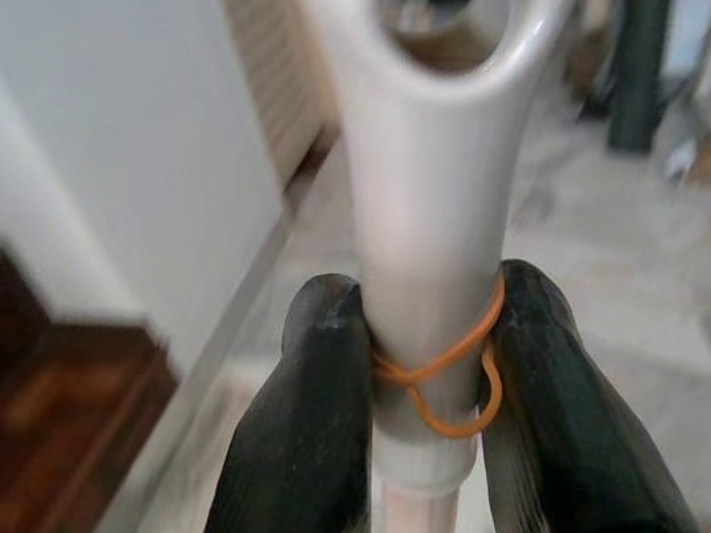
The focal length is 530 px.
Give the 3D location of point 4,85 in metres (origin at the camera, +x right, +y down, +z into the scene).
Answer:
(-0.468, -0.242, 0.739)

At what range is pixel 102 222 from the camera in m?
0.863

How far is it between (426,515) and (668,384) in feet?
3.207

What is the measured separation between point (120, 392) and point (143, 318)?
0.128 m

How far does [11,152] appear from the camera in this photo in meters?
0.793

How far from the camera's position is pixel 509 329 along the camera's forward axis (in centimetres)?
7.2

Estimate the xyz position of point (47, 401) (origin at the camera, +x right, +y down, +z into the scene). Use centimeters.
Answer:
(-51.8, 22.8, 92.3)

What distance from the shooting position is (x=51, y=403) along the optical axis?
920 millimetres

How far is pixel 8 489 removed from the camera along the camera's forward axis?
0.822m

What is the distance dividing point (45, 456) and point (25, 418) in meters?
0.097

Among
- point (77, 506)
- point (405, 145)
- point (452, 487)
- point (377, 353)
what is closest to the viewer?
point (405, 145)

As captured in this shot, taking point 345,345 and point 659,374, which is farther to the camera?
point 659,374

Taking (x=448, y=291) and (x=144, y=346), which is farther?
(x=144, y=346)

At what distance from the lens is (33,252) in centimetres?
89.3

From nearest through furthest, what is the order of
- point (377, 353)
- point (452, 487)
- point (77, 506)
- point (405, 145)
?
point (405, 145) < point (377, 353) < point (452, 487) < point (77, 506)

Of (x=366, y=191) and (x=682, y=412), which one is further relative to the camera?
(x=682, y=412)

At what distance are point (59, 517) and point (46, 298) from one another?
370 mm

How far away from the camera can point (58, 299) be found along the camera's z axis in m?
0.957

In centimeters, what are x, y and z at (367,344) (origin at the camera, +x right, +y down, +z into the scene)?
(0.2, 1.1, 7.2)

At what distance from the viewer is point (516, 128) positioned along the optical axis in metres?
0.062

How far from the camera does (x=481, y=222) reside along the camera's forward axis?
0.215 feet

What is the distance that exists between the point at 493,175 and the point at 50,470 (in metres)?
0.958

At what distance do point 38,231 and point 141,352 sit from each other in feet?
0.844
